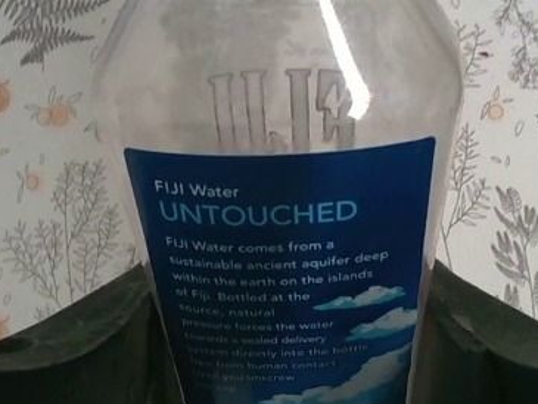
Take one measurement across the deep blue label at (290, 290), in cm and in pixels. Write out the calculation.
Actual size ~ 4.0 cm
Edges: (158, 295), (419, 286)
Size in the image = sqrt((419 - 158)**2 + (295 - 286)**2) = 261 px
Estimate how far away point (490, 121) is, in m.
0.298
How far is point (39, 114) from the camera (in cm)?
34.1
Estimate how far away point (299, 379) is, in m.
0.095
